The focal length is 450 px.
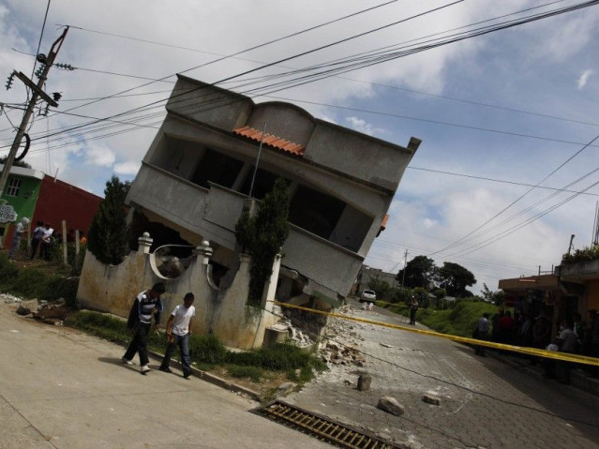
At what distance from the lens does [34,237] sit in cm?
1656

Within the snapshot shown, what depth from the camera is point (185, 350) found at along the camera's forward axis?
795 centimetres

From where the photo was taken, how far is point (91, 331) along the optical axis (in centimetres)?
1009

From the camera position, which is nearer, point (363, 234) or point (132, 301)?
point (132, 301)

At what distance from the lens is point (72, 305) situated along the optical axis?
11986 millimetres

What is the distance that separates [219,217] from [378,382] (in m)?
5.88

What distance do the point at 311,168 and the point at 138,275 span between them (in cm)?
530

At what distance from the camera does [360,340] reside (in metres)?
14.7

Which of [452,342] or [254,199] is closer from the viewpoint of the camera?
[254,199]

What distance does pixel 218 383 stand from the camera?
7.82 meters

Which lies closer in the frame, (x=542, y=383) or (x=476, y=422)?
(x=476, y=422)

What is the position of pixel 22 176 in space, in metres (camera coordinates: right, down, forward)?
(-13.33, -2.31, 21.16)

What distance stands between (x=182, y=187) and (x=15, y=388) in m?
8.17

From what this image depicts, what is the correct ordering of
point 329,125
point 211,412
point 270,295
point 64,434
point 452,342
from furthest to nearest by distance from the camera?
point 452,342 → point 329,125 → point 270,295 → point 211,412 → point 64,434

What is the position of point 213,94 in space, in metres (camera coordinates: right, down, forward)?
(-2.55, -3.85, 13.10)

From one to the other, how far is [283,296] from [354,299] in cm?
3636

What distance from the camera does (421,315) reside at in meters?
34.1

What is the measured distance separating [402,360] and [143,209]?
8.77 metres

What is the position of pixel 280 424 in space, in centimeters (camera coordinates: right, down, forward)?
(-26, 278, 620)

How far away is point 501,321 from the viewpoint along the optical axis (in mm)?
16167

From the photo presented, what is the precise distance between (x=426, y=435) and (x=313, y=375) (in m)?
2.94

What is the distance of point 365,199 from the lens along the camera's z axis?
11.9 m

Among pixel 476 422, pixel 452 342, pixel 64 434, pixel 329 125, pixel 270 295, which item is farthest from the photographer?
pixel 452 342
